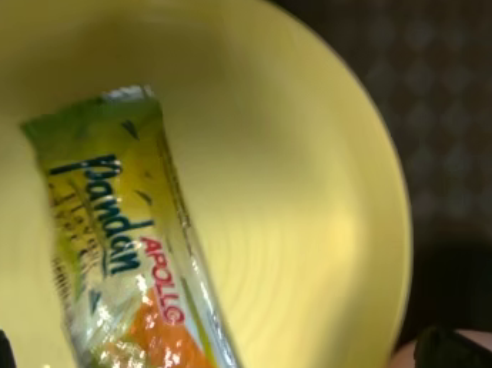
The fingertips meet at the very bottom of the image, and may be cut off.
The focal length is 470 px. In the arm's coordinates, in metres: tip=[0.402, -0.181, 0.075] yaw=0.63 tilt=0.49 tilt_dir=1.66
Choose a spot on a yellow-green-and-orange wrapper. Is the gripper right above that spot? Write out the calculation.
Yellow-green-and-orange wrapper: pixel (126, 274)
Going straight down, the gripper lands at: (158, 281)
Gap right in the image ≈ -0.011 m
Gap up in the image ≈ 0.003 m
Image right, in the arm's axes = (cos(yaw), sin(yaw)) = (cos(0.63), sin(0.63)) = (0.808, 0.589)
Image up, in the arm's axes = (-sin(yaw), cos(yaw)) = (-0.589, 0.808)
Move = gap right × image right + gap up × image up = -0.011 × (0.808, 0.589) + 0.003 × (-0.589, 0.808) = (-0.011, -0.004) m
New position = tip + move = (0.402, -0.181) + (-0.011, -0.004) = (0.391, -0.185) m
Distance to move = √((-0.011)² + (-0.004)²) = 0.012 m
Lined up (within 0.02 m)? 0.012 < 0.02, so yes
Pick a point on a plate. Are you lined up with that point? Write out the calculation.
Plate: pixel (307, 203)
Going straight down, the gripper lands at: (158, 281)
Gap right in the image ≈ 0.056 m
Gap up in the image ≈ 0.026 m
Image right, in the arm's axes = (cos(yaw), sin(yaw)) = (cos(0.63), sin(0.63)) = (0.808, 0.589)
Image up, in the arm's axes = (-sin(yaw), cos(yaw)) = (-0.589, 0.808)
Move = gap right × image right + gap up × image up = 0.056 × (0.808, 0.589) + 0.026 × (-0.589, 0.808) = (0.030, 0.054) m
New position = tip + move = (0.402, -0.181) + (0.030, 0.054) = (0.432, -0.127) m
Distance to move = √(0.030² + 0.054²) = 0.062 m
Lined up (within 0.02 m)? 0.062 ≥ 0.02, so no
